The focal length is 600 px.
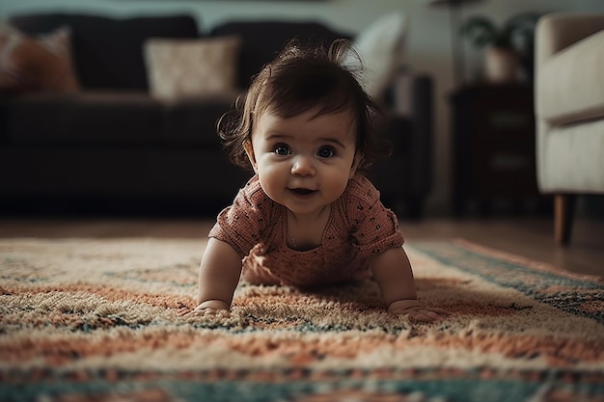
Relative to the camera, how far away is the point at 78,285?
0.88 metres

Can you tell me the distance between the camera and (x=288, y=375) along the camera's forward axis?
1.55 ft

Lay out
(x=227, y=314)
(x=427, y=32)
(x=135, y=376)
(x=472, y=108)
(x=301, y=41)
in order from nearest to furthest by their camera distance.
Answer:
1. (x=135, y=376)
2. (x=227, y=314)
3. (x=301, y=41)
4. (x=472, y=108)
5. (x=427, y=32)

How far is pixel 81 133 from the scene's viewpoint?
226 cm

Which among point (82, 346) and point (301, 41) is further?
point (301, 41)

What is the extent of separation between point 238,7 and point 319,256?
8.66 ft

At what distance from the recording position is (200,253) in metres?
1.37

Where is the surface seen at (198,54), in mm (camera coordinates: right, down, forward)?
(-475, -672, 2744)

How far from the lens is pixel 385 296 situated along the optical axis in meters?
0.78

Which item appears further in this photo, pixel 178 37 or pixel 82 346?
pixel 178 37

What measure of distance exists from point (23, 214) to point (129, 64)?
876 millimetres

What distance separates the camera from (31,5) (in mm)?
3100

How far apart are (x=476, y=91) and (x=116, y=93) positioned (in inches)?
62.9

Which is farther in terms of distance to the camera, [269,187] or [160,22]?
[160,22]

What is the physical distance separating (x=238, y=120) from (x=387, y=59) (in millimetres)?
1707

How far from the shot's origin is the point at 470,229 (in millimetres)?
2100

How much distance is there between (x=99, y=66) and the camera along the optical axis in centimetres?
284

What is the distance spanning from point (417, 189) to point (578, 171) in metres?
0.96

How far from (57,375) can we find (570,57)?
129 cm

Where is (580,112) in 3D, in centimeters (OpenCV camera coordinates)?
(62, -20, 134)

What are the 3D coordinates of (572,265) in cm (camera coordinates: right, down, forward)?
(54, 13, 121)

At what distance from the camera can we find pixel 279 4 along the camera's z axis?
322 centimetres

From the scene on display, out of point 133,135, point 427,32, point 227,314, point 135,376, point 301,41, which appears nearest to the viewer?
point 135,376
